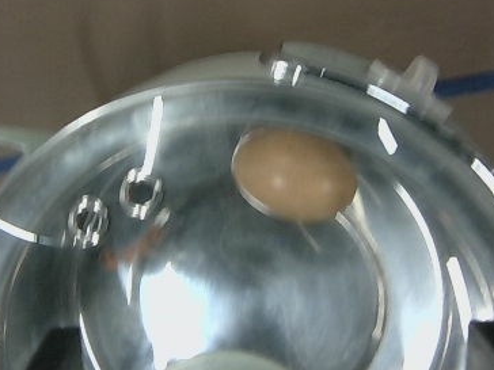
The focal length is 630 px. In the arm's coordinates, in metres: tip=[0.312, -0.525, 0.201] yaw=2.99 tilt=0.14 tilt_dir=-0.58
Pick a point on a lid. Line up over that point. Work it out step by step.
Lid: at (130, 232)
Going straight down, the gripper lands at: (285, 218)
Offset right in the picture ≈ -0.080 m
Offset up in the picture ≈ -0.013 m
Picture right, in the arm's axes = (cos(yaw), sin(yaw)) = (cos(2.99), sin(2.99)) = (-0.989, 0.151)
Picture up, in the arm's axes = (-sin(yaw), cos(yaw)) = (-0.151, -0.989)
Move = offset right × picture right + offset up × picture up = -0.080 × (-0.989, 0.151) + (-0.013) × (-0.151, -0.989) = (0.081, 0.001) m
Target = tip + move = (0.312, -0.525) + (0.081, 0.001) = (0.393, -0.524) m
Length of the move = √(0.081² + 0.001²) = 0.081 m
Already lined up (within 0.02 m)? 0.081 ≥ 0.02, so no
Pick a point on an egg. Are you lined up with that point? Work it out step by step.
Egg: at (293, 174)
Going straight down, the gripper lands at: (285, 218)
Offset right in the picture ≈ 0.005 m
Offset up in the picture ≈ 0.022 m
Picture right, in the arm's axes = (cos(yaw), sin(yaw)) = (cos(2.99), sin(2.99)) = (-0.989, 0.151)
Picture up, in the arm's axes = (-sin(yaw), cos(yaw)) = (-0.151, -0.989)
Move = offset right × picture right + offset up × picture up = 0.005 × (-0.989, 0.151) + 0.022 × (-0.151, -0.989) = (-0.008, -0.021) m
Target = tip + move = (0.312, -0.525) + (-0.008, -0.021) = (0.304, -0.546) m
Length of the move = √((-0.008)² + (-0.021)²) = 0.022 m
Lined up (within 0.02 m)? 0.022 ≥ 0.02, so no
